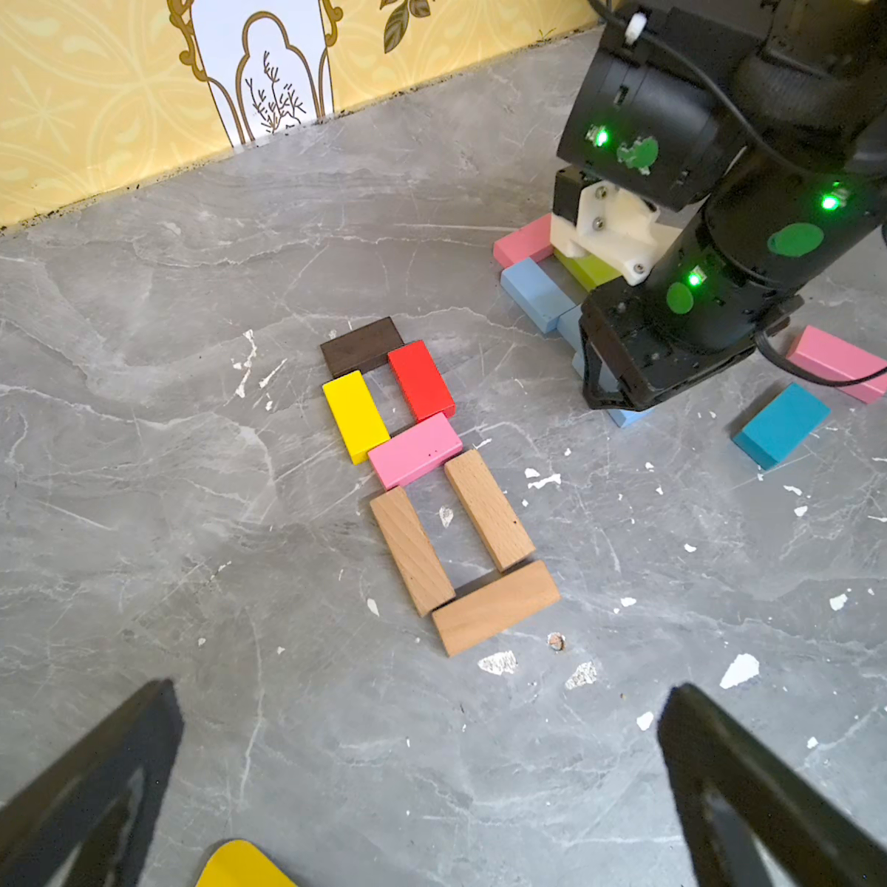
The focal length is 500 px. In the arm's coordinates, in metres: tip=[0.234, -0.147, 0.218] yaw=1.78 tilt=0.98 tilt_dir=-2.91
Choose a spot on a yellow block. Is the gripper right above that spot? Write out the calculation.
Yellow block: pixel (349, 398)
Where the gripper would land: (423, 717)
Error right in the image ≈ -0.050 m
Error up in the image ≈ 0.188 m
Image right, in the arm's axes = (cos(yaw), sin(yaw)) = (cos(1.78), sin(1.78)) = (-0.208, 0.978)
Image up, in the arm's axes = (-sin(yaw), cos(yaw)) = (-0.978, -0.208)
Move = error right × image right + error up × image up = -0.050 × (-0.208, 0.978) + 0.188 × (-0.978, -0.208) = (-0.173, -0.088) m
Target = tip + move = (0.234, -0.147) + (-0.173, -0.088) = (0.061, -0.235) m
Length of the move = √((-0.173)² + (-0.088)²) = 0.194 m
Lined up (within 0.02 m)? 0.194 ≥ 0.02, so no
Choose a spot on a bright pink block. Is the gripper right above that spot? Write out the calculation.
Bright pink block: pixel (527, 245)
Where the gripper would land: (423, 717)
Error right in the image ≈ 0.090 m
Error up in the image ≈ 0.321 m
Image right, in the arm's axes = (cos(yaw), sin(yaw)) = (cos(1.78), sin(1.78)) = (-0.208, 0.978)
Image up, in the arm's axes = (-sin(yaw), cos(yaw)) = (-0.978, -0.208)
Move = error right × image right + error up × image up = 0.090 × (-0.208, 0.978) + 0.321 × (-0.978, -0.208) = (-0.333, 0.021) m
Target = tip + move = (0.234, -0.147) + (-0.333, 0.021) = (-0.099, -0.126) m
Length of the move = √((-0.333)² + 0.021²) = 0.334 m
Lined up (within 0.02 m)? 0.334 ≥ 0.02, so no
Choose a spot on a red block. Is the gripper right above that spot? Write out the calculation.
Red block: pixel (418, 377)
Where the gripper would land: (423, 717)
Error right in the image ≈ -0.001 m
Error up in the image ≈ 0.205 m
Image right, in the arm's axes = (cos(yaw), sin(yaw)) = (cos(1.78), sin(1.78)) = (-0.208, 0.978)
Image up, in the arm's axes = (-sin(yaw), cos(yaw)) = (-0.978, -0.208)
Move = error right × image right + error up × image up = -0.001 × (-0.208, 0.978) + 0.205 × (-0.978, -0.208) = (-0.200, -0.044) m
Target = tip + move = (0.234, -0.147) + (-0.200, -0.044) = (0.034, -0.191) m
Length of the move = √((-0.200)² + (-0.044)²) = 0.205 m
Lined up (within 0.02 m)? 0.205 ≥ 0.02, so no
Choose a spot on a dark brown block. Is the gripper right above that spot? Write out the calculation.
Dark brown block: pixel (359, 349)
Where the gripper would land: (423, 717)
Error right in the image ≈ -0.045 m
Error up in the image ≈ 0.230 m
Image right, in the arm's axes = (cos(yaw), sin(yaw)) = (cos(1.78), sin(1.78)) = (-0.208, 0.978)
Image up, in the arm's axes = (-sin(yaw), cos(yaw)) = (-0.978, -0.208)
Move = error right × image right + error up × image up = -0.045 × (-0.208, 0.978) + 0.230 × (-0.978, -0.208) = (-0.216, -0.092) m
Target = tip + move = (0.234, -0.147) + (-0.216, -0.092) = (0.018, -0.239) m
Length of the move = √((-0.216)² + (-0.092)²) = 0.235 m
Lined up (within 0.02 m)? 0.235 ≥ 0.02, so no
